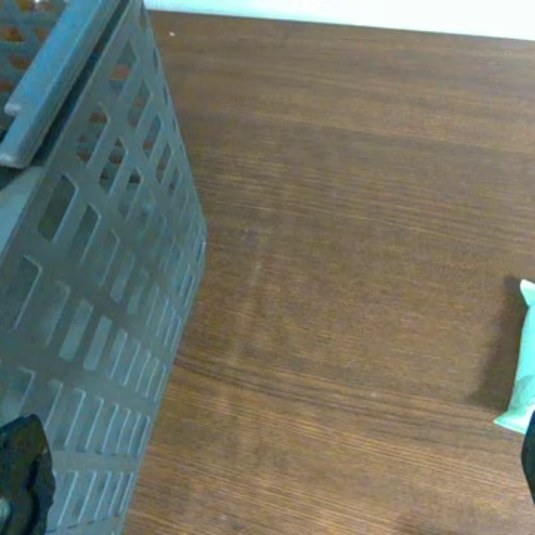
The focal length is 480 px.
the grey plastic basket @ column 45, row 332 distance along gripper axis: 8.2 cm
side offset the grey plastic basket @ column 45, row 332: Left: 9.2 cm
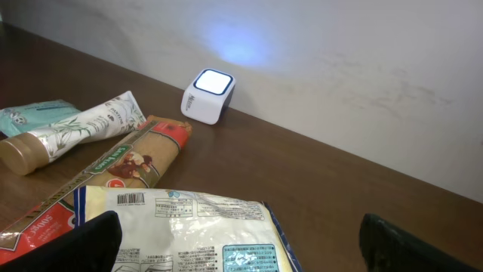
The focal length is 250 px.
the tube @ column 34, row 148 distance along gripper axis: 18.9 cm
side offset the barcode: Left: 11.0 cm
